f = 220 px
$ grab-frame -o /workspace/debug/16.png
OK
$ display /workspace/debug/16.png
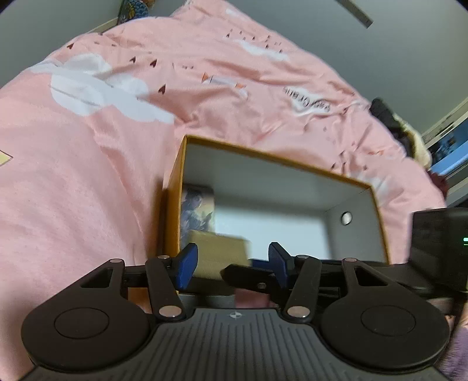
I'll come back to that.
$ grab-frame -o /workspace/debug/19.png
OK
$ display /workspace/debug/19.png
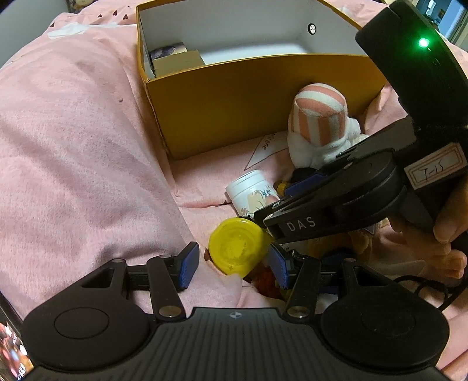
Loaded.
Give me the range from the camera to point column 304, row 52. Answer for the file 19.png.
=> The depth is 32.5 centimetres.
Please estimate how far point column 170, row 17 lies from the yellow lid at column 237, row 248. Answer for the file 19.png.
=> 31.9 centimetres
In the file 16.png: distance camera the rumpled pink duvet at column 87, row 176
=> It's roughly 13.8 centimetres from the lens.
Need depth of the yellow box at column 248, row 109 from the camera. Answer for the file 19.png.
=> Somewhere near 18.9 centimetres.
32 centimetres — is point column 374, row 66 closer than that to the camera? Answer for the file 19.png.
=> Yes
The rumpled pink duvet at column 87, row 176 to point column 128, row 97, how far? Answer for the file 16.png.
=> About 14.1 centimetres.
